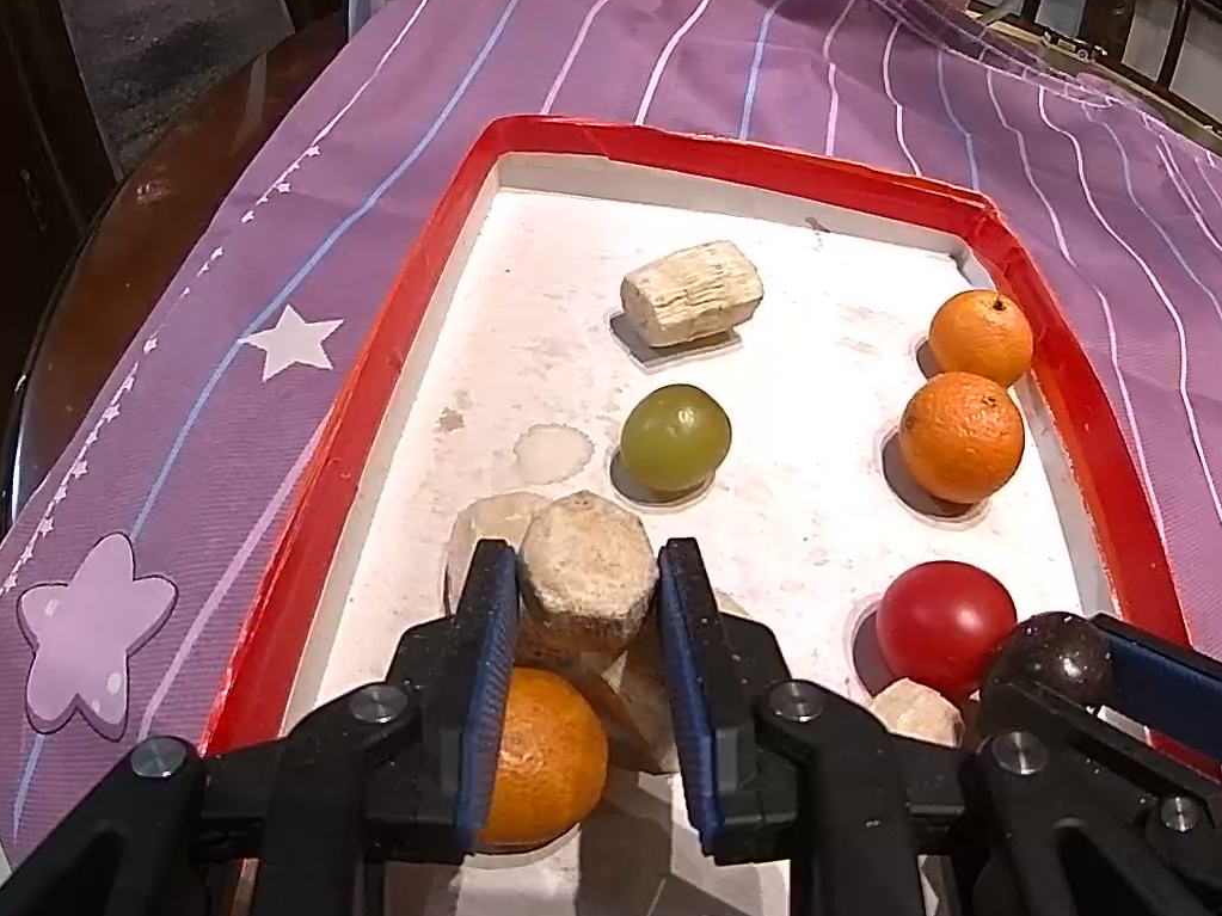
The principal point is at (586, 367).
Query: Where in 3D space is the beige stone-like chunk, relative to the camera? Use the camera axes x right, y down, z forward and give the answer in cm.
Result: (0.0, 3.2, 11.0)
